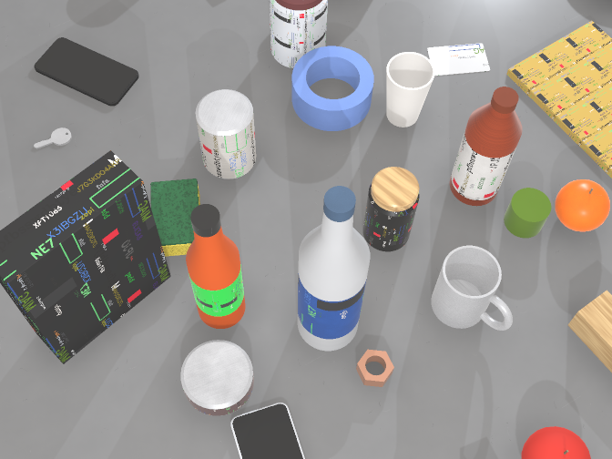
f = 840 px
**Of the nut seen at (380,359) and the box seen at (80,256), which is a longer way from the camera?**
Looks like the nut.

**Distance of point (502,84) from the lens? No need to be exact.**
Its depth is about 1.24 metres.

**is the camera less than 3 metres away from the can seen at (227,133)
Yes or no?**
yes

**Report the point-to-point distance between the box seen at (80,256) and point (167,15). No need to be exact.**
0.55 metres

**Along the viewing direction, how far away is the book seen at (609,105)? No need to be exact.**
It's about 1.21 metres away.

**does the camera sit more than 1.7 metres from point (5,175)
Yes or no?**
no

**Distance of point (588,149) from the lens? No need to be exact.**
I'd estimate 1.17 metres.

